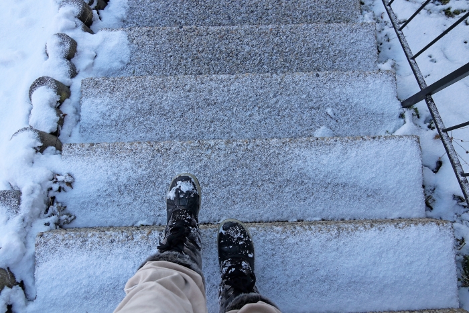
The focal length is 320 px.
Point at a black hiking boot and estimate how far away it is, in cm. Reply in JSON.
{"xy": [182, 225], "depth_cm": 94.3}
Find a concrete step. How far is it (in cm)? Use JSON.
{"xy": [246, 179], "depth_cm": 102.3}
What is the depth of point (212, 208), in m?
1.035
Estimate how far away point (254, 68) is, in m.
1.268
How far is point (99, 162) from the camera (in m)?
1.022
